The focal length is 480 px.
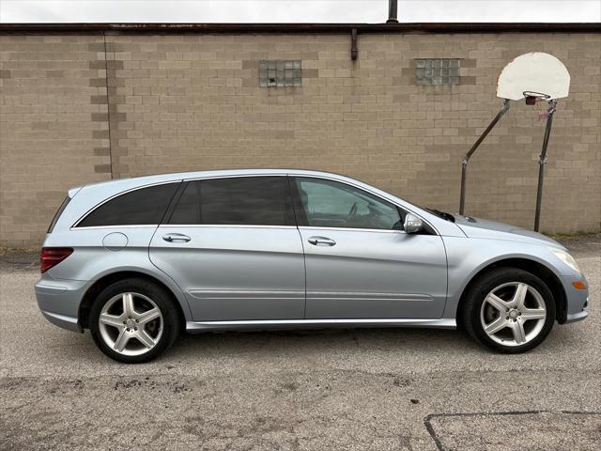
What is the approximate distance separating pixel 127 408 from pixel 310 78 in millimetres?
7246

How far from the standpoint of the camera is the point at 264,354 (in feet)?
13.1

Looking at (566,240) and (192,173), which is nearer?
(192,173)

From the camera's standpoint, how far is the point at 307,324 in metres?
3.84

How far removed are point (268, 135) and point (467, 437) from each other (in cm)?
724

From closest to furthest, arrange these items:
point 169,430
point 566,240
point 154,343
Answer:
point 169,430 < point 154,343 < point 566,240

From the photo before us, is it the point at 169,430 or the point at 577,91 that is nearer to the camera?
the point at 169,430

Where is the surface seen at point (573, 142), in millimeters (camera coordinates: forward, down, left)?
(9344, -1626, -5338)

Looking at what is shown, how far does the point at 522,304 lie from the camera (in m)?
3.81

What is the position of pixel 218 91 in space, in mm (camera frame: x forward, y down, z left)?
(9047, -2535, 1557)

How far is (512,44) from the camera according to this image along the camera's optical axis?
9102 millimetres

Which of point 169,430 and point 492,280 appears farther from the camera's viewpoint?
point 492,280

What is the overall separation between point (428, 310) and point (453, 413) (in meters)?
0.96

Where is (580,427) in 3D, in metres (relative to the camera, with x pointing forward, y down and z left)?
(2.82, 1.19, -1.65)

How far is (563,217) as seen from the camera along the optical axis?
9.53m

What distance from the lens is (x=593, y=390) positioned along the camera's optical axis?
3285mm

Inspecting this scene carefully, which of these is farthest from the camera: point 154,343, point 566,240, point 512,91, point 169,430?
point 566,240

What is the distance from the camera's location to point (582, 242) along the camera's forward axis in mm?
8875

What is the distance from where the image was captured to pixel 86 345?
4246 mm

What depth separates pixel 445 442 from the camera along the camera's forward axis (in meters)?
2.71

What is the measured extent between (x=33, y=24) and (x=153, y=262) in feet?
23.9

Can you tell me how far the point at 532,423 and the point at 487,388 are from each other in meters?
0.46

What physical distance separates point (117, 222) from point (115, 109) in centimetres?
596
